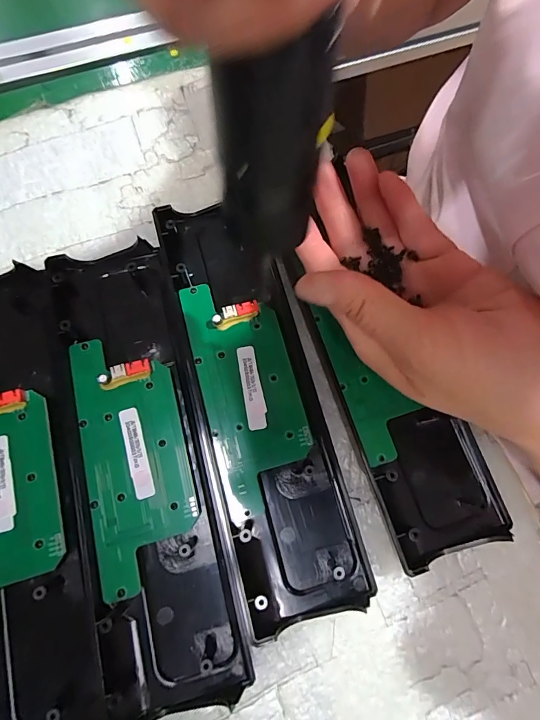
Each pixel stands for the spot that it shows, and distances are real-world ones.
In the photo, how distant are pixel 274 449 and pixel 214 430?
35mm

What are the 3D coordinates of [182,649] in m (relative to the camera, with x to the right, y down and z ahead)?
(-0.044, 0.145, 0.203)

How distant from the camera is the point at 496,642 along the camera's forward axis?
211 mm

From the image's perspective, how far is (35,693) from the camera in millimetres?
194

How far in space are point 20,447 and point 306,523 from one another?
0.532 feet

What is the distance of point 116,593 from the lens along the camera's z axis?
203 mm

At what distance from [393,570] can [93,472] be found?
0.566 ft

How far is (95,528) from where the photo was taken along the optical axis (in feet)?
0.687

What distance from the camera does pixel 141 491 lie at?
0.707ft

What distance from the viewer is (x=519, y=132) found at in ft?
0.450

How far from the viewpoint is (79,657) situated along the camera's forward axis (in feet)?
0.655

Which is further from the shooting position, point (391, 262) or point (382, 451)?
point (382, 451)

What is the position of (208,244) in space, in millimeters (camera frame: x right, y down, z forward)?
(-41, -76, 263)

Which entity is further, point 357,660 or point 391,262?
point 357,660

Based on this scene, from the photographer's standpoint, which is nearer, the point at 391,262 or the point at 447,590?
the point at 391,262

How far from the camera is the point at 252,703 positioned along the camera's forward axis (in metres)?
0.202

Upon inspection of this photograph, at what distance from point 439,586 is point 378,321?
163 mm

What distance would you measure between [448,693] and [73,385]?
0.259 m

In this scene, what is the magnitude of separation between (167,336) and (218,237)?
74 millimetres

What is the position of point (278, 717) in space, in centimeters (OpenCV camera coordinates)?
(0.5, 17.8, 20.1)

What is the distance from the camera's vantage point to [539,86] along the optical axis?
0.410 feet
